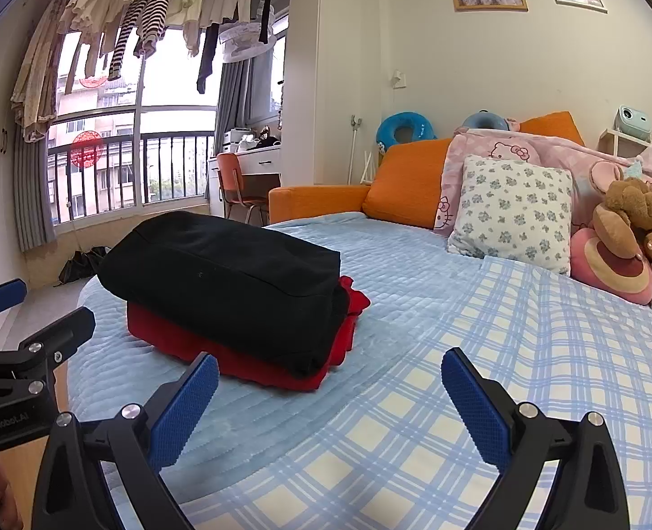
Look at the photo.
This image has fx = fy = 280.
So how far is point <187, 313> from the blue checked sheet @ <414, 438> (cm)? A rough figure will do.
Around 24 centimeters.
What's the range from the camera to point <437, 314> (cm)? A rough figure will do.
Around 43 centimeters.
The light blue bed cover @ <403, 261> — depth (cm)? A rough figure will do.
Around 67 centimeters.
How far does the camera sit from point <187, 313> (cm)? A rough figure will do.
Around 24 centimeters.
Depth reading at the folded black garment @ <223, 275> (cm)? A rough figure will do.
Around 26 centimeters.
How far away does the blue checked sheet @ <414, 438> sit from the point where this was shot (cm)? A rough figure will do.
Around 21 centimeters.
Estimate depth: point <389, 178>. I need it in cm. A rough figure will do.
Around 114 centimeters.
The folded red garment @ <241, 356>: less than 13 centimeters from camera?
No.
